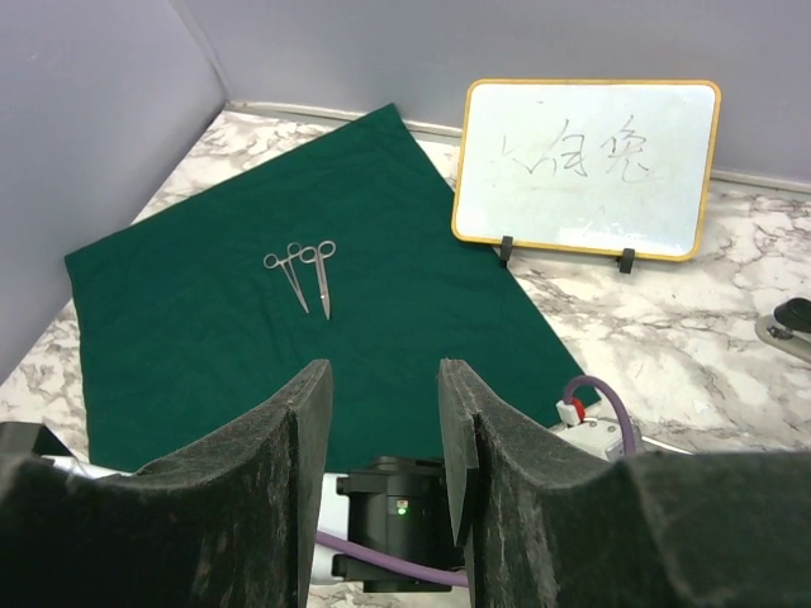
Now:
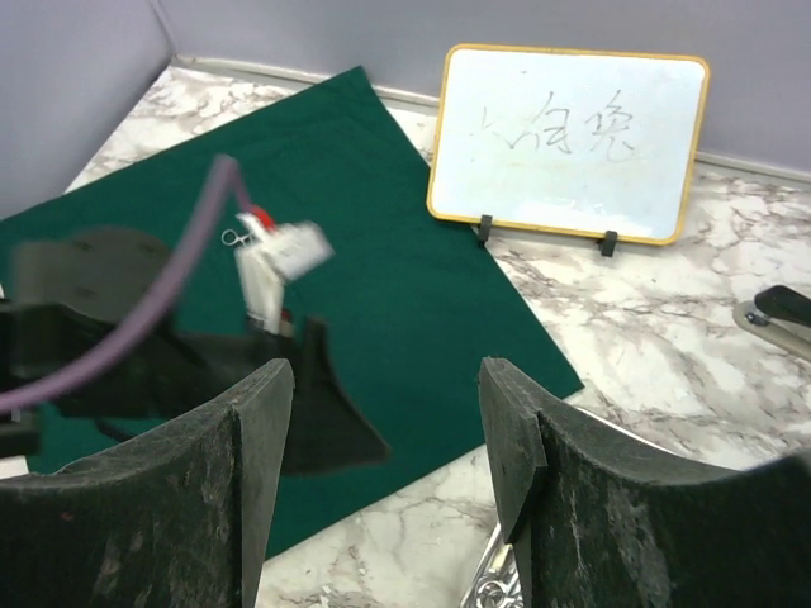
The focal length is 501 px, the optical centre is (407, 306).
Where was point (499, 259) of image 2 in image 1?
[521, 277]
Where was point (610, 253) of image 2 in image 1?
[628, 270]
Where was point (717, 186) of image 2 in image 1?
[739, 204]
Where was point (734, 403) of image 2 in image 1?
[756, 416]
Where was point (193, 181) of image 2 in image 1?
[240, 212]
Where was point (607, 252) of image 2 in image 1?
[625, 269]
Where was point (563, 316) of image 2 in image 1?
[582, 331]
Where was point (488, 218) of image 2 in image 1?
[509, 239]
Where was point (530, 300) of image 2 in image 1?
[550, 316]
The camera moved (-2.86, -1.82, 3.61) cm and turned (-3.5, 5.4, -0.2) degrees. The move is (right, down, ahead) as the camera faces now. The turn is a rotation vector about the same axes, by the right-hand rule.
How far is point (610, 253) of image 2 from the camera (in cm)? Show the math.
Match in image 1: (628, 270)
Lens distortion: small
Corrected for the turn = (628, 270) rotated by (3.5, -5.4, 0.2) degrees = (575, 242)
Parallax in x = 575 − 610 = -35 px
Pixels from centre = 575 − 407 = 168 px
Depth = (focal length × move right − pixels from centre × move ahead) ÷ parallax = (501 × (-2.86) − 168 × 3.61) ÷ (-35) = (-1432.86 − 606.48) ÷ (-35) = -2039.34 ÷ (-35) = 58.3 cm
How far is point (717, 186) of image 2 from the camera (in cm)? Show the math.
Match in image 1: (739, 204)
Lens distortion: small
Corrected for the turn = (739, 204) rotated by (3.5, -5.4, 0.2) degrees = (679, 179)
Parallax in x = 679 − 717 = -38 px
Pixels from centre = 679 − 407 = 272 px
Depth = (focal length × move right − pixels from centre × move ahead) ÷ parallax = (501 × (-2.86) − 272 × 3.61) ÷ (-38) = (-1432.86 − 981.92) ÷ (-38) = -2414.78 ÷ (-38) = 63.5 cm
